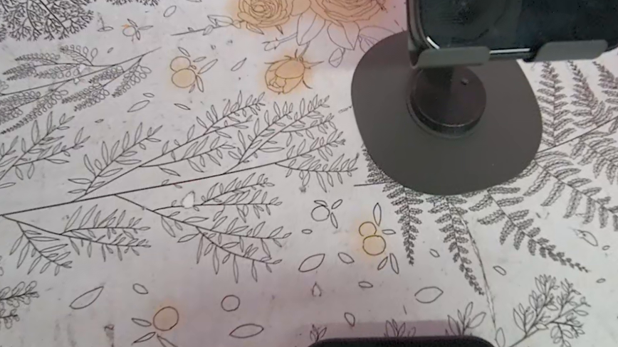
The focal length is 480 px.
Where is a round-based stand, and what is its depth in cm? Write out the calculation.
Position in the image: (473, 141)
Edge pixels: (352, 96), (538, 145)
Apparent size = sqrt((538 - 352)**2 + (145 - 96)**2) = 192 px
Physical size ~ 8.1 cm
Depth = focal length * physical size / apparent size = 480 * 8.1 / 192 = 20.2 cm
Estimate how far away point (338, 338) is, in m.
0.159
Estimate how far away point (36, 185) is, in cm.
18.1
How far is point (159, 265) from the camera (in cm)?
17.2
